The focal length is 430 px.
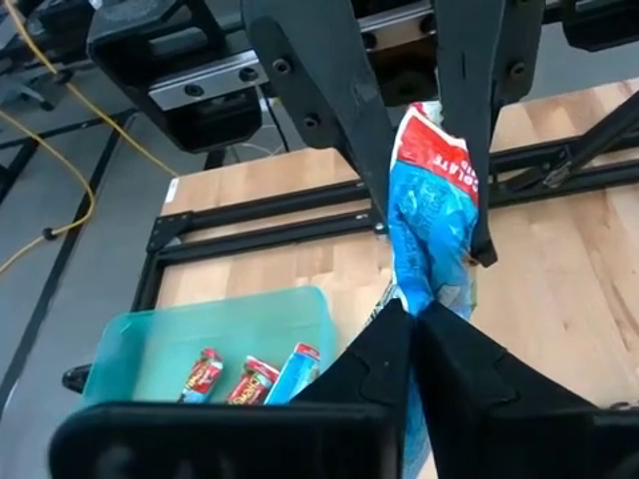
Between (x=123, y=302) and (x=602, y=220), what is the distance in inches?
70.35

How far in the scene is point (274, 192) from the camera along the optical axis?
62.4 centimetres

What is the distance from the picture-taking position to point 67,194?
240.3 centimetres

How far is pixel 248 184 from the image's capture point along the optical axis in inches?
25.69

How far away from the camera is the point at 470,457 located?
2.33 inches

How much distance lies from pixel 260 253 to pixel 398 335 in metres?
0.500

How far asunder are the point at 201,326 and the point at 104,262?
5.636ft

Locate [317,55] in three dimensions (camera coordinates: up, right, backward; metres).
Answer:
(0.052, 0.000, -0.122)

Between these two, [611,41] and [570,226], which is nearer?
[611,41]

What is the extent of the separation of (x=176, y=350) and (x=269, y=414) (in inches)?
20.33

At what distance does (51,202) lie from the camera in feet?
7.873

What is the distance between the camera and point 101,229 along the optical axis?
7.032ft

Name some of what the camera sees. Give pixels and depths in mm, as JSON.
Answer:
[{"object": "green tray", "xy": [195, 319], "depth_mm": 487}]

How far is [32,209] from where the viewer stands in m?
2.417

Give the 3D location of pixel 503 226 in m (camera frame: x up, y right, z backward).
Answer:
(0.015, 0.213, -0.480)

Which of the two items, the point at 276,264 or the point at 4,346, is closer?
the point at 276,264

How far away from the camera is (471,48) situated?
0.105 metres

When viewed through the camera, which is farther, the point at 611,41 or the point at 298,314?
the point at 298,314
